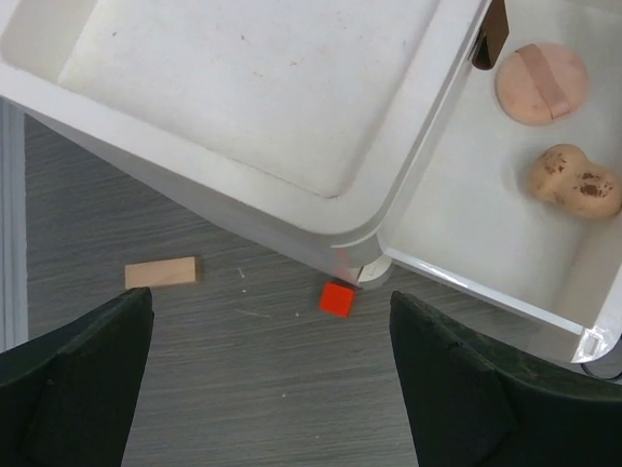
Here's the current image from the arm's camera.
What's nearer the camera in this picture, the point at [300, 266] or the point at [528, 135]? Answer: point at [528, 135]
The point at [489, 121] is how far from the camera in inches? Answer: 13.6
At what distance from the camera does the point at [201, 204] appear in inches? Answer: 11.3
